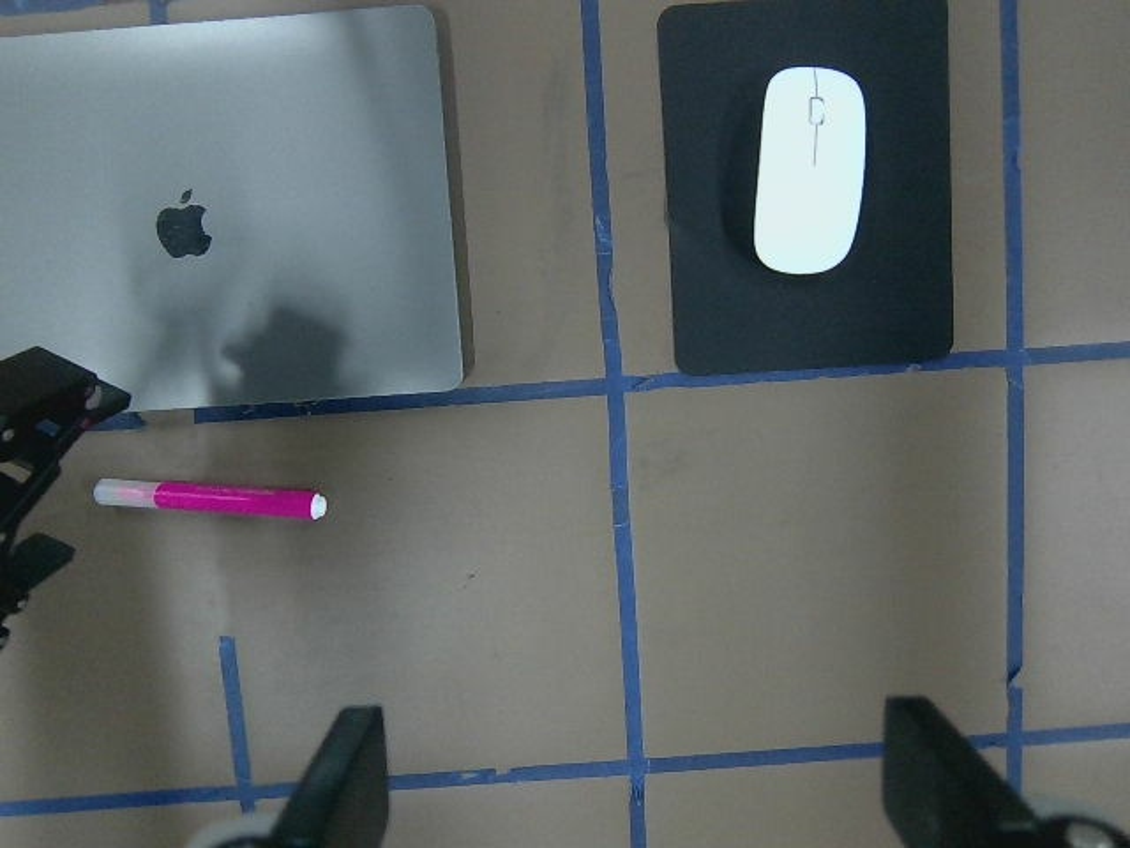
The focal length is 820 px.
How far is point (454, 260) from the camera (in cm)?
46.3
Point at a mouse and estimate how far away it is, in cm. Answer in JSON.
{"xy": [814, 119], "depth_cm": 44.3}
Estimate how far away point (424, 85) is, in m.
0.452
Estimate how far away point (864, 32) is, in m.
0.457
